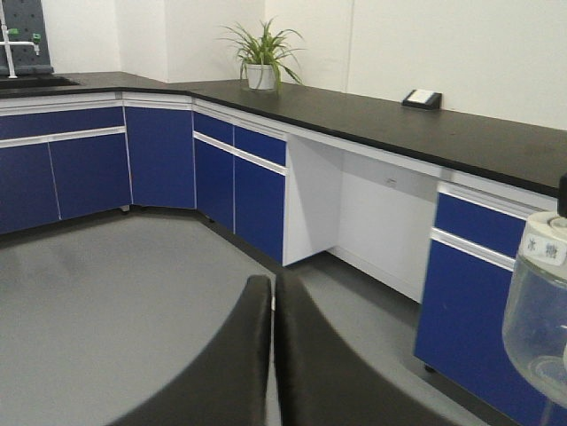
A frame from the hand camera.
What's the depth to the spot at pixel (20, 391)?
a. 4.4ft
b. 2.6ft
c. 1.5ft
a
What's the range from the camera to the spot at pixel (371, 90)?
a. 4.7ft
b. 3.0ft
c. 7.3ft
d. 11.5ft
c
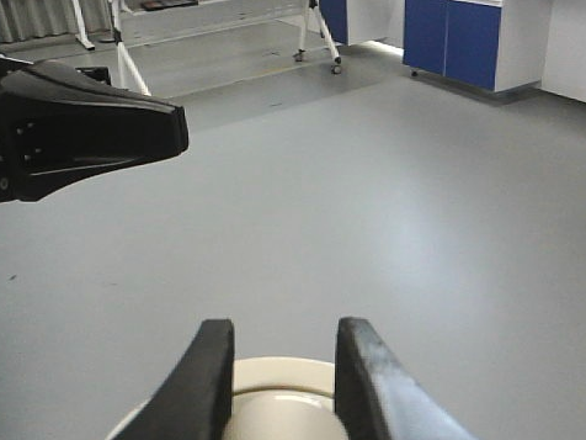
What's the depth to the spot at pixel (565, 35)?
a. 20.4ft
b. 5.1ft
c. 10.2ft
d. 40.7ft
c
What's the range from the camera to the spot at pixel (33, 367)?
a. 1.8ft
b. 1.0ft
c. 3.1ft
d. 5.4ft
d
